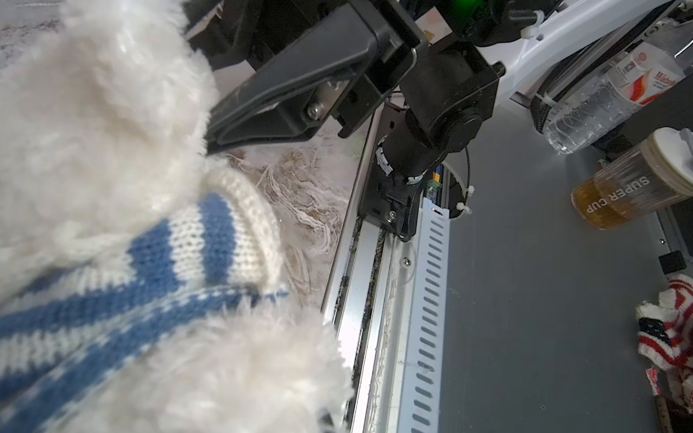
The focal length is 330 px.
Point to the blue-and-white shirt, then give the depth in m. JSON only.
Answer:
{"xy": [115, 282], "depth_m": 0.062}

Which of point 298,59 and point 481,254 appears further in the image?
point 481,254

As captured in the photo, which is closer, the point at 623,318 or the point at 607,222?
the point at 623,318

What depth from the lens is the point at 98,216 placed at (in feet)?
0.219

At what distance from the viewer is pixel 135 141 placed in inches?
2.83

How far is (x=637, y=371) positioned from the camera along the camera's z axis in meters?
0.465

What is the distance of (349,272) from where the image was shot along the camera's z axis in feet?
1.148

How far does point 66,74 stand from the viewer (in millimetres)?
68

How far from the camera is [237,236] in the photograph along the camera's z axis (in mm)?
78

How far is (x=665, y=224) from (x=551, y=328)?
42.2cm

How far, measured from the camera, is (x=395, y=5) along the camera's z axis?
146 millimetres

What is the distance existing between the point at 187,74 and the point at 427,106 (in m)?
0.283

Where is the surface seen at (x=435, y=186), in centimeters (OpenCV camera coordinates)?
(11.4, -3.6, 47.1)

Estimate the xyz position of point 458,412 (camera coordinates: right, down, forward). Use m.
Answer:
(0.102, 0.172, 0.329)

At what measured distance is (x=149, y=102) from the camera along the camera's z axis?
0.071m

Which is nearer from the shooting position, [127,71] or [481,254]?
[127,71]

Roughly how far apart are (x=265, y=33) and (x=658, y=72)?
613 millimetres

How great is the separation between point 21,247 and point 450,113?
1.078 ft
